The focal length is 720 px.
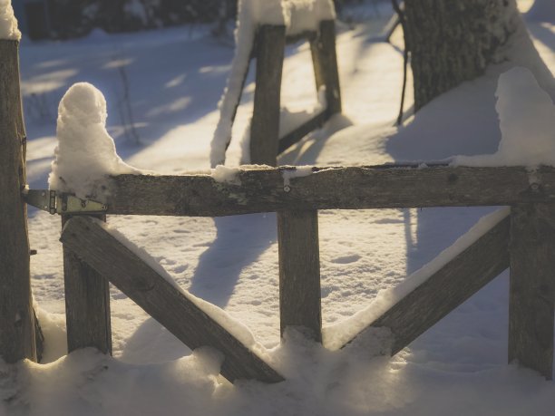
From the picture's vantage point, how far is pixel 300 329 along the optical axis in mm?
2492

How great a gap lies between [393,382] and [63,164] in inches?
53.7

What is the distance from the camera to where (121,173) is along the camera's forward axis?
245cm

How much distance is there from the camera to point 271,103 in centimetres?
489

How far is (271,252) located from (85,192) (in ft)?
5.28

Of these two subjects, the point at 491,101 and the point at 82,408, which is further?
the point at 491,101

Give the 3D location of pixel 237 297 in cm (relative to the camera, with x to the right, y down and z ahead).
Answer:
(-19, 43, 341)

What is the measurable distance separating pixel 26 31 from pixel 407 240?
16236mm

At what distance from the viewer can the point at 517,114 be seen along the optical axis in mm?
2322

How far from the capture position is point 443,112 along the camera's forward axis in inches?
188

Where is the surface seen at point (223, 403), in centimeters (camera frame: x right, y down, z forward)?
(-18, 67, 244)

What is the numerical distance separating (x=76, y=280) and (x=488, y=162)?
146cm

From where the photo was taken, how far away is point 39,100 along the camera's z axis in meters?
9.86

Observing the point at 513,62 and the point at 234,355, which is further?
the point at 513,62

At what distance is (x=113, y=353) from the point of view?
117 inches

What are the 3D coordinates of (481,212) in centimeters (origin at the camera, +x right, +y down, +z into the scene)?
(117, 3, 411)

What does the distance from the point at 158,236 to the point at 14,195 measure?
1.87 meters

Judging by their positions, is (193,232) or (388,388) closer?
(388,388)

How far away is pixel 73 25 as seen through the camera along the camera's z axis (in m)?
17.5

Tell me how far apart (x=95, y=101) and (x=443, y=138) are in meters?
2.75

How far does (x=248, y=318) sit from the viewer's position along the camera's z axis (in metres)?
3.16
